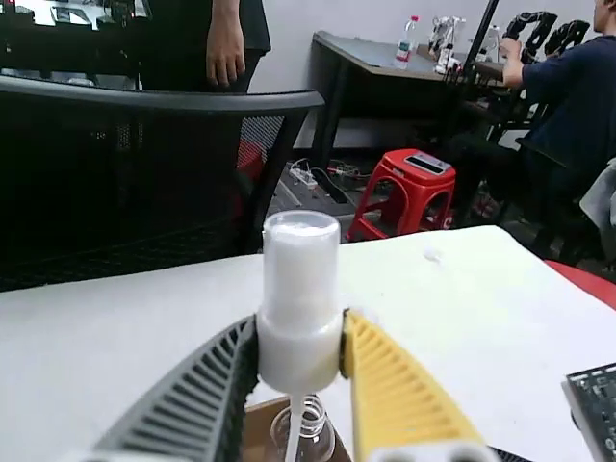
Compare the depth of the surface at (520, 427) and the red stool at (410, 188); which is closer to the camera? the surface at (520, 427)
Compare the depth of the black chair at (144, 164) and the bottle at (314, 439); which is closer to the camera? the bottle
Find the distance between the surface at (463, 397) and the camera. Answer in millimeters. around 432 millimeters
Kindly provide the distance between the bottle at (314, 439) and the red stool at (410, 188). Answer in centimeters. around 145.0 centimeters
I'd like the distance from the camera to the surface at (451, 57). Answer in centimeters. around 202.5 centimeters
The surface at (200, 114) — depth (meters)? around 0.502 meters
